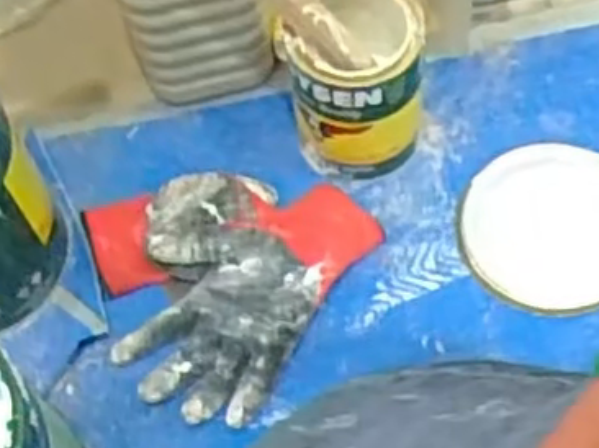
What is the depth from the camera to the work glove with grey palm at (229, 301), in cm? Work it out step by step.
Edges: (343, 192), (182, 418)
Real size parallel to the image plane ≈ 21.6 cm
Size in pixels = √((343 - 182)² + (418 - 192)²) = 277 px
Focal length ≈ 1010 px
Depth = focal length · real size / size in pixels = 1010 · 21.6 / 277 = 78.8 cm
